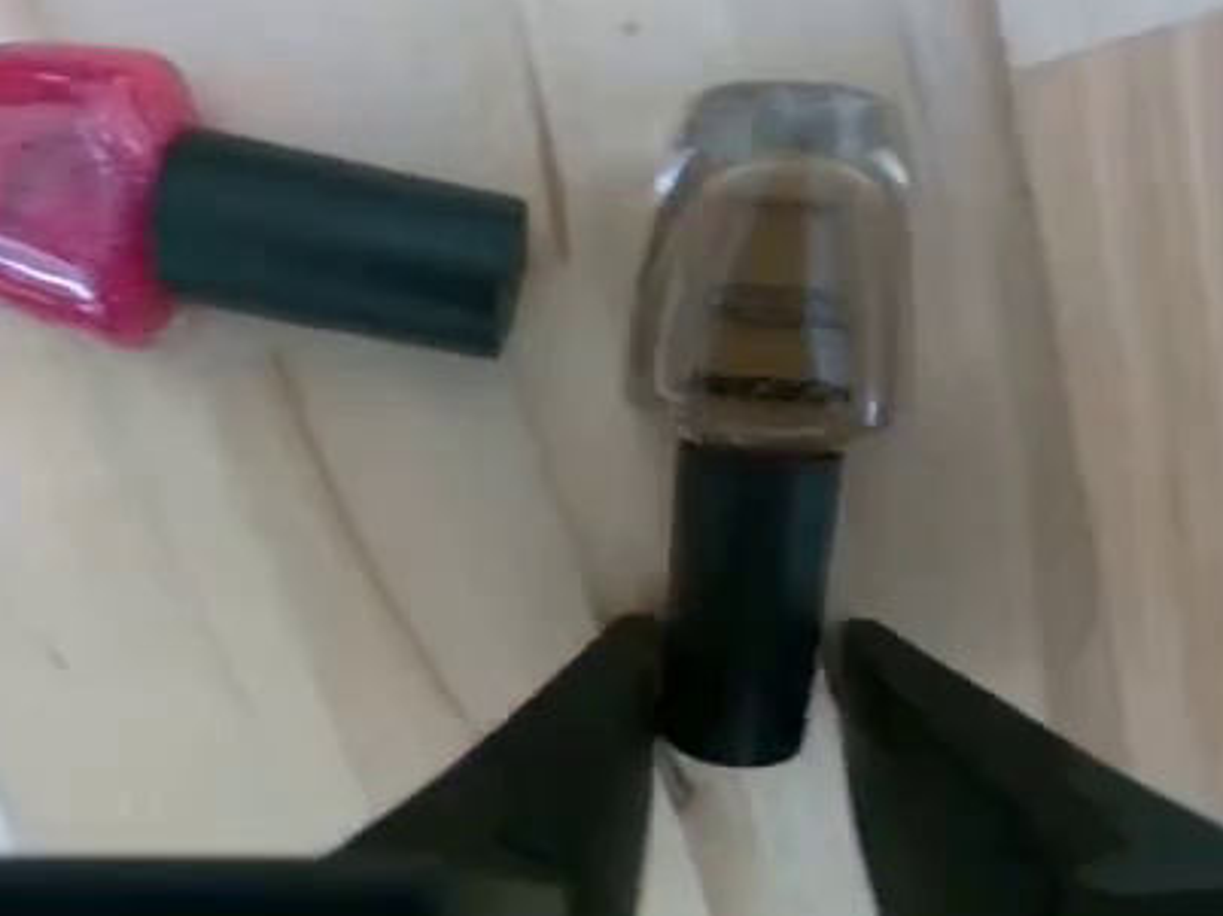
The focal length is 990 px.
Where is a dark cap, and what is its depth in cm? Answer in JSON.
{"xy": [320, 241], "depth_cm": 8.8}
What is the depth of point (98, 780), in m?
0.12
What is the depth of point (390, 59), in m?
0.10
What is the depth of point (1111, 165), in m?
0.10
